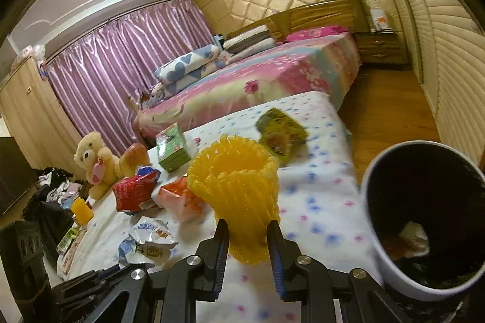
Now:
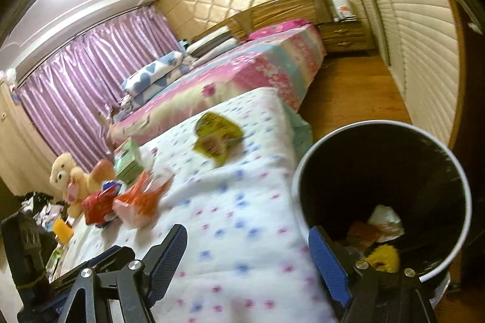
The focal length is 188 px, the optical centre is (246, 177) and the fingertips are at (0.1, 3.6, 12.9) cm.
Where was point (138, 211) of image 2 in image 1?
[186, 203]
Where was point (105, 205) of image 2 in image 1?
[142, 192]
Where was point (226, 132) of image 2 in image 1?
[294, 132]
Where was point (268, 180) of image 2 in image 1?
[342, 187]
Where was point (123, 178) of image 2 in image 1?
[165, 166]
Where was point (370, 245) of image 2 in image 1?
[398, 259]
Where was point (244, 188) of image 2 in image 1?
[315, 192]
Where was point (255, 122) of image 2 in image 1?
[317, 126]
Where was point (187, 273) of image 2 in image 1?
[250, 277]
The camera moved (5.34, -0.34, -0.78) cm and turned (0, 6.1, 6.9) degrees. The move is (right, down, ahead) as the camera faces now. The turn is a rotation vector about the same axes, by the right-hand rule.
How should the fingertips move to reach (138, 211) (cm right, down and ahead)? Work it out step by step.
Same point in image 1: (186, 203)
Lens distortion: too large to triangulate
Depth ~ 21.5 cm
Right of the camera ~ -14.1 cm
Down from the camera ~ 4.5 cm
Offset = (right, down, depth) - fingertips = (-14.1, 4.5, 21.5) - (0.1, 3.6, 12.9) = (-14.2, 0.9, 8.6) cm
If I closed now, would that point be between the fingertips? no
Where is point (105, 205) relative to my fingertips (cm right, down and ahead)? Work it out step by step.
Same point in image 1: (142, 192)
Lens distortion: too large to triangulate
Depth ~ 25.1 cm
Right of the camera ~ -23.9 cm
Down from the camera ~ 4.7 cm
Offset = (right, down, depth) - fingertips = (-23.9, 4.7, 25.1) - (0.1, 3.6, 12.9) = (-24.0, 1.1, 12.2) cm
If I closed now, would that point be between the fingertips? no
